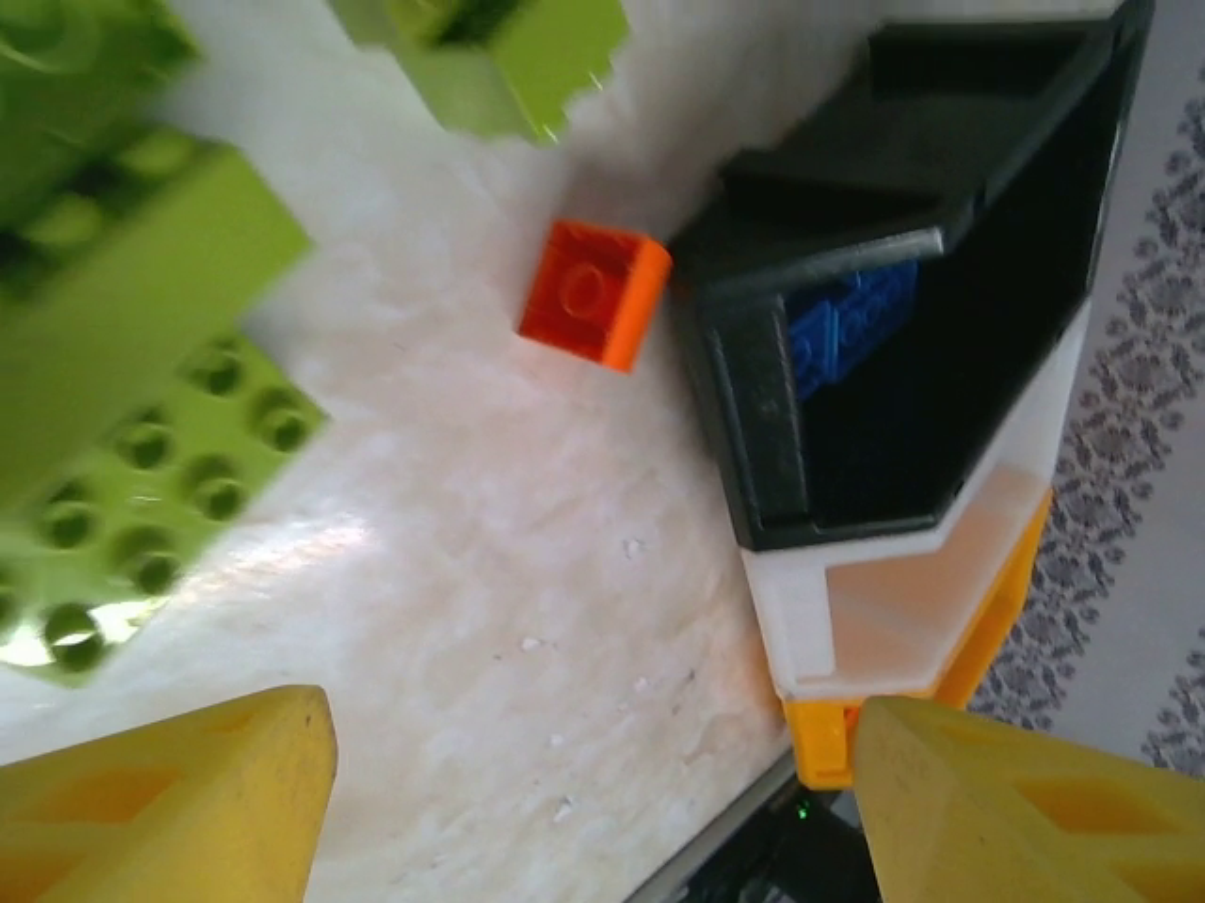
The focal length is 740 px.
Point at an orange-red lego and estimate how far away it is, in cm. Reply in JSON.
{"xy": [599, 281], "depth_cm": 18.0}
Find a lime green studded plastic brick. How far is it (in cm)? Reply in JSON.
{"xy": [95, 554], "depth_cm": 11.9}
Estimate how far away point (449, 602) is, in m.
0.210
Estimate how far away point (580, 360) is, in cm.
21.5
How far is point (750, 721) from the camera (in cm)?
41.3
